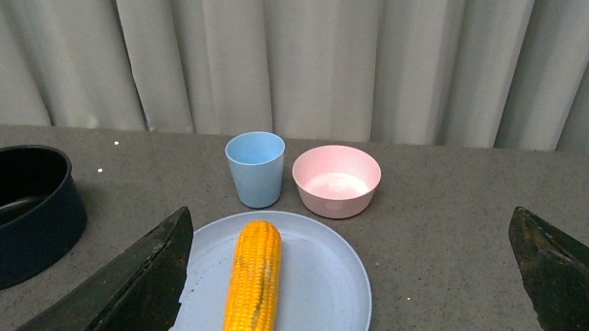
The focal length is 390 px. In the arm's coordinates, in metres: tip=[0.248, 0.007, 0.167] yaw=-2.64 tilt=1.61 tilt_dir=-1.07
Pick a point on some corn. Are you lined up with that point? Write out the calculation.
Corn: pixel (256, 273)
Spot straight below the gripper: below the image
Offset right in the image ≈ -0.066 m
Offset up in the image ≈ 0.185 m
Image right, in the arm's axes = (cos(yaw), sin(yaw)) = (cos(-2.64), sin(-2.64)) = (-0.877, -0.481)
Image up, in the arm's axes = (-sin(yaw), cos(yaw)) = (0.481, -0.877)
Move = offset right · image right + offset up · image up = -0.066 · (-0.877, -0.481) + 0.185 · (0.481, -0.877) = (0.147, -0.130) m
Target = tip + move = (0.248, 0.007) + (0.147, -0.130) = (0.395, -0.123) m
Distance to move = √(0.147² + (-0.130)²) = 0.196 m
Lined up (within 0.02 m)? 0.196 ≥ 0.02, so no
